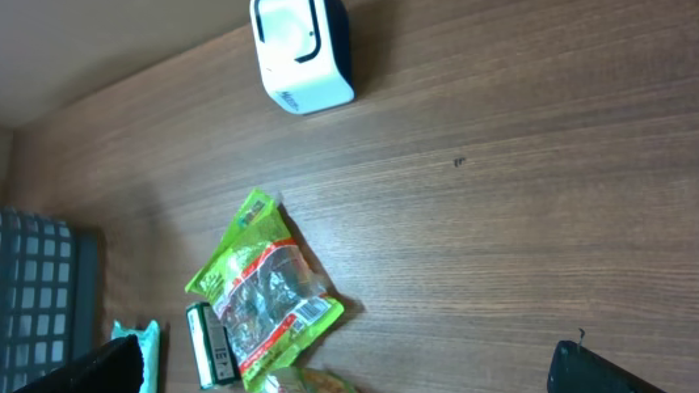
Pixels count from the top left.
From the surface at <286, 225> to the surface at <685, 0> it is 0.396 meters.
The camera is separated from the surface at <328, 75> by 0.419 meters.
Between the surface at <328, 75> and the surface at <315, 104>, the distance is 0.054 meters.
